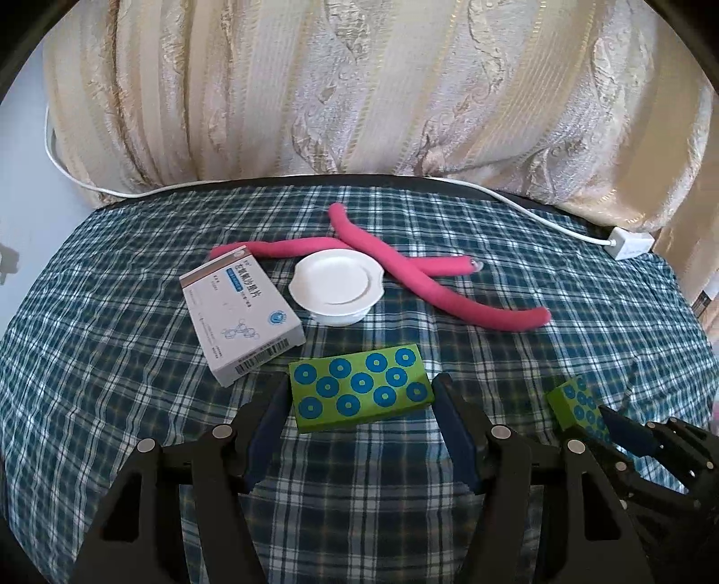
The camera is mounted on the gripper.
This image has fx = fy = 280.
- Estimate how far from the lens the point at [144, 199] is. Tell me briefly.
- Around 0.331 metres.
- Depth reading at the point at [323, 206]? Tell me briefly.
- The camera is 0.300 metres from the point at [323, 206].
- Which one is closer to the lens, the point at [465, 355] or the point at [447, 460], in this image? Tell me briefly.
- The point at [447, 460] is the nearer one.
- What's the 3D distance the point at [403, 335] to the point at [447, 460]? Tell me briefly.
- My estimate is 0.087 metres.
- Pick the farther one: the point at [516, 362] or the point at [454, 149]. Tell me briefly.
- The more distant is the point at [454, 149].
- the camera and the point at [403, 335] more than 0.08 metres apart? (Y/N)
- Y.
